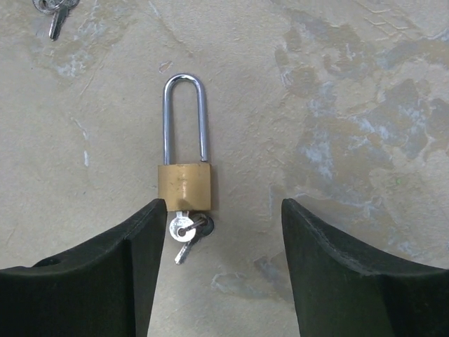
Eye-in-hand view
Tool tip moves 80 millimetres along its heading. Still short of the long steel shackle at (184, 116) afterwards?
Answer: nope
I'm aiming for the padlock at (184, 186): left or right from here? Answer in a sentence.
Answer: The side of the gripper that the padlock at (184, 186) is on is the left.
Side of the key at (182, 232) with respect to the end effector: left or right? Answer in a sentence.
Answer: To reach the key at (182, 232), the hand has to go left.
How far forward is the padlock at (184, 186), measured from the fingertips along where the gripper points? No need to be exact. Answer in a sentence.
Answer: The fingertips would draw even with the padlock at (184, 186) after a forward move of 0.02 metres.
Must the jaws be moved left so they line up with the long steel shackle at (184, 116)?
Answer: yep
